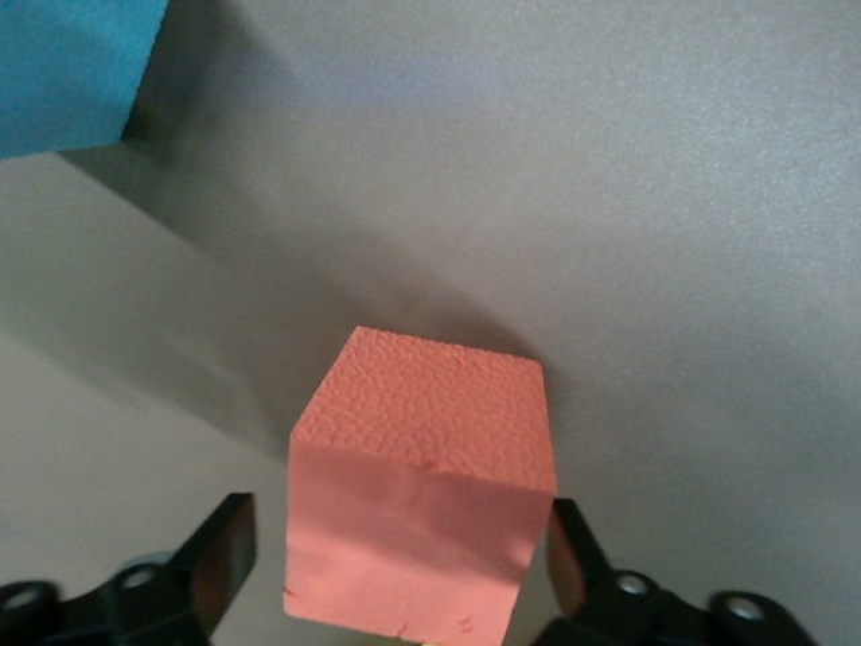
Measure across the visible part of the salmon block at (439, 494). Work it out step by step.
Physical span ≈ 5.9 cm
Edges: (289, 465), (549, 515)
Apparent span = sqrt((549 - 289)^2 + (515 - 465)^2) = 265 px
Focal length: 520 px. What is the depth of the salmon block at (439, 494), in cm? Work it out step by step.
Depth = focal length * physical span / apparent span = 520 * 5.9 / 265 = 11.6 cm
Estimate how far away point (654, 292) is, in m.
0.148
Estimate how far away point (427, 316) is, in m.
0.160
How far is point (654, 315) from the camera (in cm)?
15.1
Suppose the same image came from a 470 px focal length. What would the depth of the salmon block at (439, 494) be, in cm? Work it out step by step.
Depth = focal length * physical span / apparent span = 470 * 5.9 / 265 = 10.5 cm
